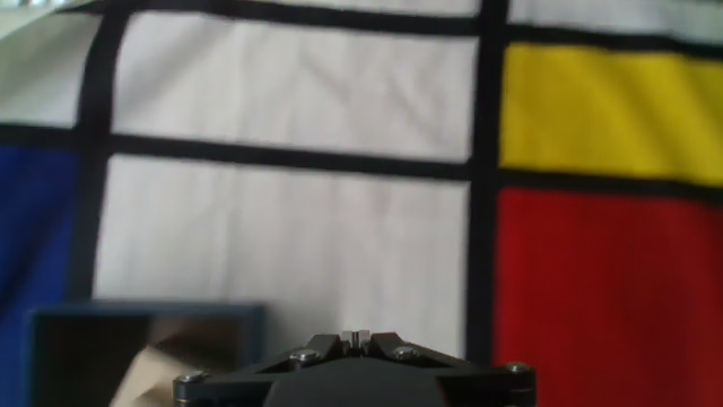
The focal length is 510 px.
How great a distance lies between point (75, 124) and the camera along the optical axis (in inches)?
16.48

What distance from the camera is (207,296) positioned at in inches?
16.04

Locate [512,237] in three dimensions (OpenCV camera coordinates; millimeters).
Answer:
(119, 32, 414)

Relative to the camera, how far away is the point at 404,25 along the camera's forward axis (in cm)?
43.3

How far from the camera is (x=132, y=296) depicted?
1.335ft

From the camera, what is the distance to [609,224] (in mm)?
416

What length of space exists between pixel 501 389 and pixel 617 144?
0.35m

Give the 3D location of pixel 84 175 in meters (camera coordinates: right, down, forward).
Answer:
(-0.227, -0.019, 0.415)

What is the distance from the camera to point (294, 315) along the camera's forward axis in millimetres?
406

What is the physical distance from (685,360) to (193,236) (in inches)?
15.87

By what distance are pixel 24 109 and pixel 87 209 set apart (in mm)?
98

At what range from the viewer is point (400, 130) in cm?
42.3

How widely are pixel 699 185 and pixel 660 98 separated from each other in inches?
3.08

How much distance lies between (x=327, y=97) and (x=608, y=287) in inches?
10.83

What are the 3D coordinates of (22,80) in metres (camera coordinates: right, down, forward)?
(-0.281, -0.097, 0.420)

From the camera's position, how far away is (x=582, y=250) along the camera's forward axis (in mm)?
413

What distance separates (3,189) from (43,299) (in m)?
0.09

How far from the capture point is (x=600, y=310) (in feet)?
1.34
